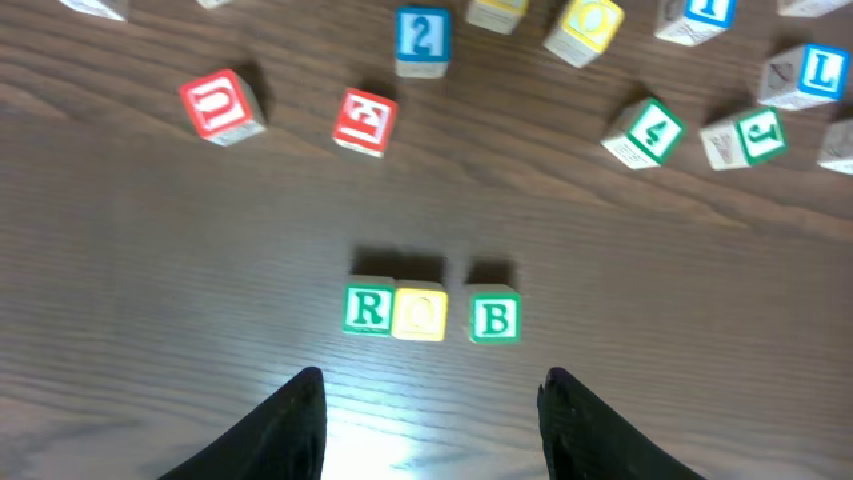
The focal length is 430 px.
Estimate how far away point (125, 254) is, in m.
0.265
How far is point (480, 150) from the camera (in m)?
0.282
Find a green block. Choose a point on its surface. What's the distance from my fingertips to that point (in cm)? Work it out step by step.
Where the fingertips would meet: pixel (425, 393), depth: about 9.5 cm
Green block: pixel (368, 295), depth: about 25.2 cm
Ahead = object depth - fingertip depth = 25.2 - 9.5 = 15.7 cm
Right of the fingertips: about -3.5 cm
Down from the fingertips: about -0.2 cm
Distance = sqrt(ahead^2 + right^2 + down^2) = sqrt(15.7^2 + (-3.5)^2 + (-0.2)^2) = 16.1 cm
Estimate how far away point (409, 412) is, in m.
0.291
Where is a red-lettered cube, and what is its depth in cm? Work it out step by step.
Pixel: (220, 102)
Opposite edges: (209, 74), (236, 141)
Apparent size = sqrt((236 - 209)^2 + (141 - 74)^2) = 72 px
True size: about 3.8 cm
Depth = focal length * true size / apparent size = 430 * 3.8 / 72 = 22.7 cm
